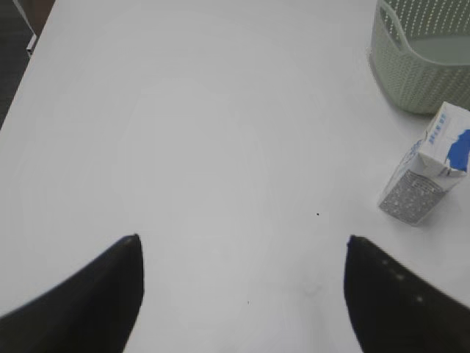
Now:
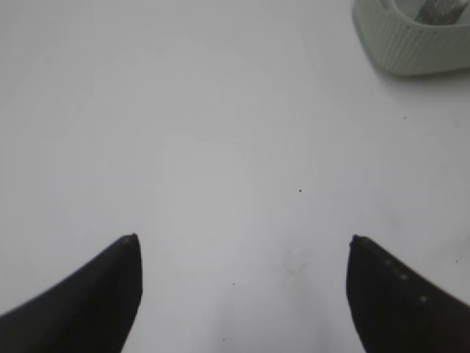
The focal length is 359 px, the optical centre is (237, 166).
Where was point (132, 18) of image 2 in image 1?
[164, 52]
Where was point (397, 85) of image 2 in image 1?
[411, 123]
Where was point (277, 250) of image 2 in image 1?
[291, 274]
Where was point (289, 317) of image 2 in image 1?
[301, 342]
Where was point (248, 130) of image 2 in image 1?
[266, 157]
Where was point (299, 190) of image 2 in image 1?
[315, 217]
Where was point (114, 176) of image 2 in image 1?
[136, 193]
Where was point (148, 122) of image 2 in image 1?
[172, 145]
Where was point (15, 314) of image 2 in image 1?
on the gripper
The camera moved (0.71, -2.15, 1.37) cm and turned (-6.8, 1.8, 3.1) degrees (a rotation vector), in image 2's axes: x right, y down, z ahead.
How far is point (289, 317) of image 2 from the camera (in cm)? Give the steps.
In image 1: (301, 342)
Lens distortion: small
Without the rotation = (301, 342) rotated by (6.8, -1.8, -3.1) degrees = (294, 288)
Parallax in y = 288 − 317 = -29 px
Pixels from centre = 288 − 166 = 122 px
Depth = (focal length × move down − pixels from centre × move ahead) / parallax = (359 × (-2.15) − 122 × 1.37) / (-29) = (-771.85 − 167.14) / (-29) = -938.99 / (-29) = 32.4 cm
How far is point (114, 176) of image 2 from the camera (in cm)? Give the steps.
In image 1: (136, 193)
Lens distortion: small
Without the rotation = (136, 193) rotated by (6.8, -1.8, -3.1) degrees = (124, 156)
Parallax in y = 156 − 176 = -20 px
Pixels from centre = 156 − 166 = -10 px
Depth = (focal length × move down − pixels from centre × move ahead) / parallax = (359 × (-2.15) − (-10) × 1.37) / (-20) = (-771.85 − (-13.7)) / (-20) = -758.15 / (-20) = 37.9 cm
